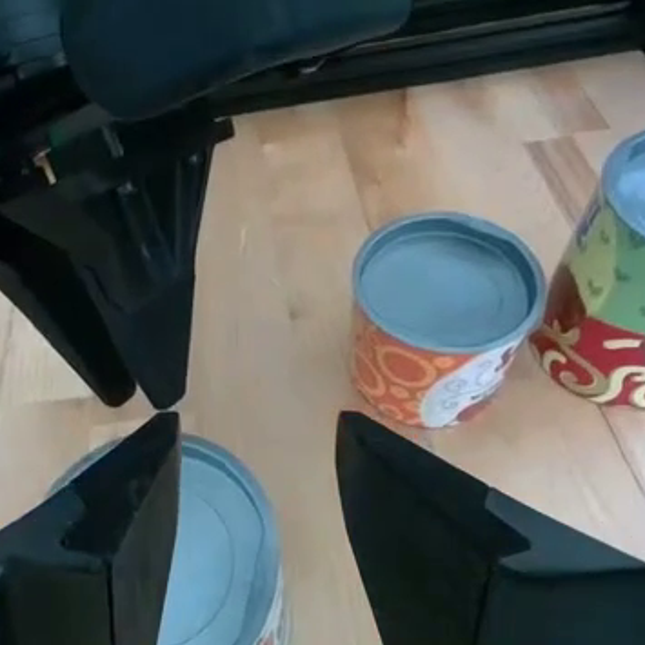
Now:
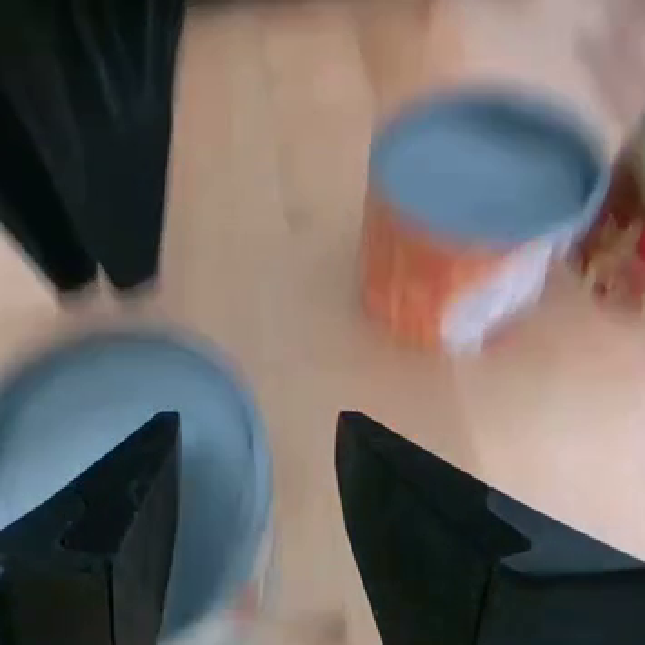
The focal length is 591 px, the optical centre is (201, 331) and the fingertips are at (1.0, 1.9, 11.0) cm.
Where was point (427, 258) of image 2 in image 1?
[405, 357]
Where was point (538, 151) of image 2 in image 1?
[493, 265]
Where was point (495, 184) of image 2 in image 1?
[457, 293]
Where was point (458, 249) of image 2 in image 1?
[430, 350]
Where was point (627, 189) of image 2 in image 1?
[564, 300]
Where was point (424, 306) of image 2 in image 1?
[405, 397]
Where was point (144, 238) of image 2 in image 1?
[177, 372]
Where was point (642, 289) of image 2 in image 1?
[587, 380]
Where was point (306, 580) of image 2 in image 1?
[314, 643]
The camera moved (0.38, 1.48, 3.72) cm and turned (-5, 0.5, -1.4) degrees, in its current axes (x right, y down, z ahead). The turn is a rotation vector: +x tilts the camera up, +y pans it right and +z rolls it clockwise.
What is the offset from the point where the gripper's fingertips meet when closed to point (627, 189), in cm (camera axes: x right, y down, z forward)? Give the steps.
Same point in image 1: (564, 300)
Lens distortion: small
Corrected for the turn = (564, 300) rotated by (5, -0.5, 1.4) degrees = (561, 257)
Shift in y = 257 − 189 = 68 px
Pixels from centre = 257 − 331 = -74 px
Depth = (focal length × move down − pixels from centre × move ahead) / shift = (591 × 1.48 − (-74) × 3.72) / 68 = (874.68 − (-275.28)) / 68 = 1149.96 / 68 = 16.9 cm
Right of the camera ≈ 12.4 cm
Down from the camera ≈ -4.1 cm
From the fingertips = (right, down, depth) − fingertips = (12.4, -4.1, 16.9) − (1.0, 1.9, 11.0) = (11.4, -6.0, 5.9) cm
Would closing now pinch that exact spot? no
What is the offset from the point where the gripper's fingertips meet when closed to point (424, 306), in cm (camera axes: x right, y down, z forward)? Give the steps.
Same point in image 1: (405, 397)
Lens distortion: small
Corrected for the turn = (405, 397) rotated by (5, -0.5, 1.4) degrees = (397, 350)
Shift in y = 350 − 306 = 44 px
Pixels from centre = 350 − 331 = 19 px
Depth = (focal length × move down − pixels from centre × move ahead) / shift = (591 × 1.48 − 19 × 3.72) / 44 = (874.68 − 70.68) / 44 = 804 / 44 = 18.3 cm
Right of the camera = (x − centre x) × depth / focal length = (424 − 201) × 18.3 / 591 = 6.9 cm
Down from the camera = (y − centre y) × depth / focal length = (306 − 331) × 18.3 / 591 = -0.8 cm
From the fingertips = (right, down, depth) − fingertips = (6.9, -0.8, 18.3) − (1.0, 1.9, 11.0) = (5.9, -2.7, 7.3) cm
Would closing now pinch that exact spot? no
